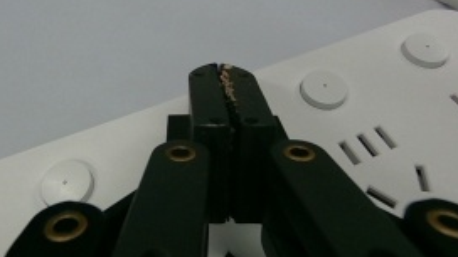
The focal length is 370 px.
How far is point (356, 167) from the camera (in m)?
0.10
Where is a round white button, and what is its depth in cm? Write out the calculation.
Location: (324, 86)
Edges: (300, 89), (347, 89)
Span in pixels = 347 - 300 = 47 px
Physical span ≈ 1.5 cm
Depth = focal length · physical span / span in pixels = 370 · 1.5 / 47 = 11.8 cm
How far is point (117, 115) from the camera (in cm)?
15.5
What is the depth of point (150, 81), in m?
0.17
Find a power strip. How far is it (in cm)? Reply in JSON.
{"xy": [415, 98], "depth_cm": 11.5}
